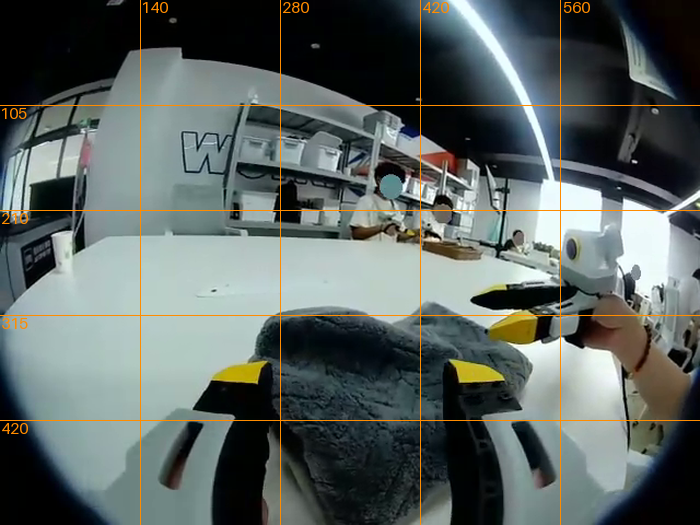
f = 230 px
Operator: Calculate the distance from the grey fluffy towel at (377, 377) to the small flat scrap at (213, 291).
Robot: Roughly 1.0 ft.
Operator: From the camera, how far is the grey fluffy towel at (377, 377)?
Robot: Roughly 0.5 ft.
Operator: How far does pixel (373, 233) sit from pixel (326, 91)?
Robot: Roughly 7.7 ft.
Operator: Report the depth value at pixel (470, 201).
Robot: Roughly 14.4 ft.
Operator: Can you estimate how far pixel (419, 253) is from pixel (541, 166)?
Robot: Roughly 17.0 ft.
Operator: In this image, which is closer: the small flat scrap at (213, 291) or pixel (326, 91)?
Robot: The small flat scrap at (213, 291).
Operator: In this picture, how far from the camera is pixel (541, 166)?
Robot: Roughly 12.0 ft.
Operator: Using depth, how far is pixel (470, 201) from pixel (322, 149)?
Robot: Roughly 12.0 ft.
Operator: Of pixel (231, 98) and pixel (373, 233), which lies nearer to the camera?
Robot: Pixel (373, 233).
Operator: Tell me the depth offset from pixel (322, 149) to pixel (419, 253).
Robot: Roughly -2.9 ft.
